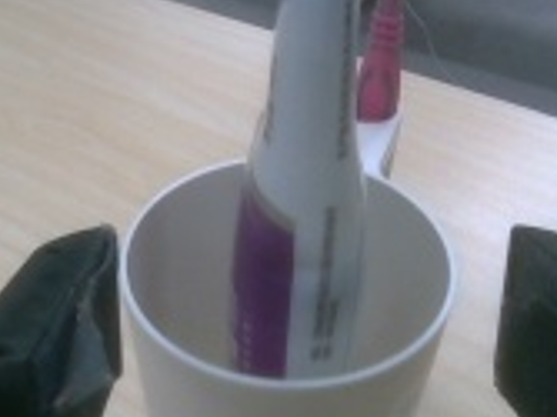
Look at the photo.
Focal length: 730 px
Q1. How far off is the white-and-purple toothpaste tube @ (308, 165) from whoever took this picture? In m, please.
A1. 0.13m

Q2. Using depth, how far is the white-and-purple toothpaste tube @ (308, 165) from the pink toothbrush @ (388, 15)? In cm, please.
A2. 8cm

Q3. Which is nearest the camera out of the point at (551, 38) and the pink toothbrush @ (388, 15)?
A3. The pink toothbrush @ (388, 15)

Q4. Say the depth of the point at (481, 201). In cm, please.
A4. 35cm

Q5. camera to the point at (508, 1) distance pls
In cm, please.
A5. 214cm

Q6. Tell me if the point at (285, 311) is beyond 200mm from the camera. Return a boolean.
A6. False

